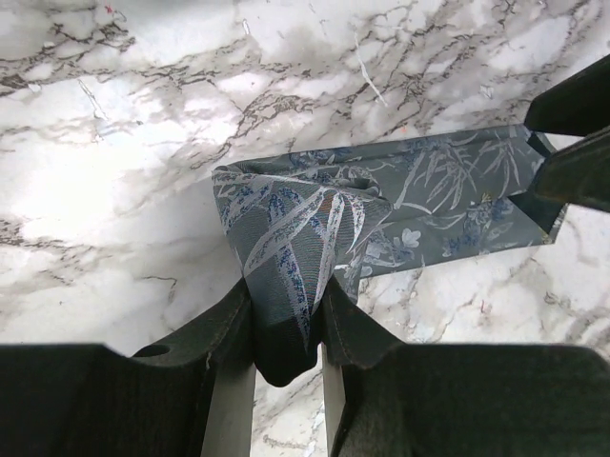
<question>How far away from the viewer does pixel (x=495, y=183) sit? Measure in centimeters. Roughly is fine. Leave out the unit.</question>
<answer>21</answer>
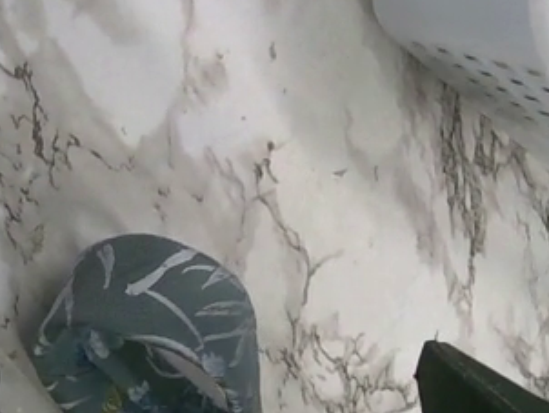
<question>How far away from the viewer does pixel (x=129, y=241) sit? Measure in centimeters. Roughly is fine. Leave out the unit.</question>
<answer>20</answer>
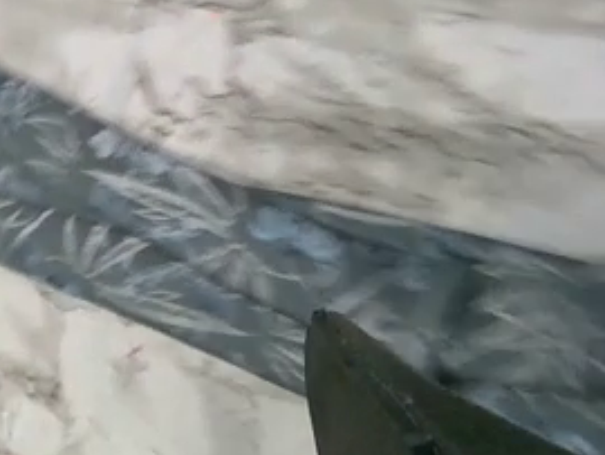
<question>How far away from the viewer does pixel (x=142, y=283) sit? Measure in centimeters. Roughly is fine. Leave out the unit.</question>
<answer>32</answer>
